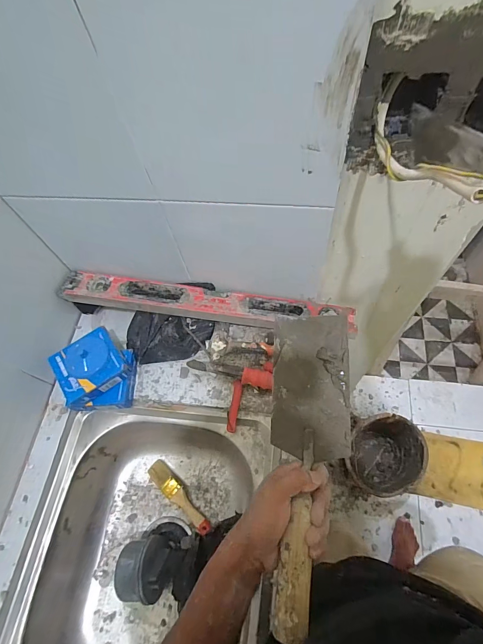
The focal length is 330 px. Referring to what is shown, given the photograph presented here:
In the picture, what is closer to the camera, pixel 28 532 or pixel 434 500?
pixel 28 532

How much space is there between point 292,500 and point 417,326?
152.7cm

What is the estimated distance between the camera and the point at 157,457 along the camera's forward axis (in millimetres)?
701

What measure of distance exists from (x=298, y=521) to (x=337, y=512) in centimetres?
110.6

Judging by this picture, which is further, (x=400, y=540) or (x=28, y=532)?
(x=400, y=540)

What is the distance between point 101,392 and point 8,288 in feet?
0.754

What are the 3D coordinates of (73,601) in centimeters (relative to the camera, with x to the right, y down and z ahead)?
(-29.1, 48.7, 57.0)

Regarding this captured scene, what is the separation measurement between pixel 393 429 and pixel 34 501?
1.193 metres

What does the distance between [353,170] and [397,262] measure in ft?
0.699

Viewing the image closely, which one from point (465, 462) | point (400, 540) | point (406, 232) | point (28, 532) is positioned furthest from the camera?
point (465, 462)

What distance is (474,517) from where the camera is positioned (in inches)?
46.43

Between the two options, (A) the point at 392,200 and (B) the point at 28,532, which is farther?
(B) the point at 28,532

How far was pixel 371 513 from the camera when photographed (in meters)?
1.223

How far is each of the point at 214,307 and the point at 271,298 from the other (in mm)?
118

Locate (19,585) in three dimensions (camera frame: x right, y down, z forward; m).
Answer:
(-0.346, 0.411, 0.516)

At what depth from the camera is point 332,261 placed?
1.867 feet

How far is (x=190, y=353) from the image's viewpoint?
653 millimetres

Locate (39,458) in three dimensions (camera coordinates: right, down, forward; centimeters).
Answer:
(-36.2, 24.7, 60.1)

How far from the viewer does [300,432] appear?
39.7 cm

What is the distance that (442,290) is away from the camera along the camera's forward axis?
112.7 centimetres

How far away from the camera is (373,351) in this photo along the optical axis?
2.850ft

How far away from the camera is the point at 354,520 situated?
1.223 m

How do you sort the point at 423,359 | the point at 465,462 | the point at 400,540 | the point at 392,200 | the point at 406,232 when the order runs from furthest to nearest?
the point at 423,359, the point at 465,462, the point at 400,540, the point at 406,232, the point at 392,200
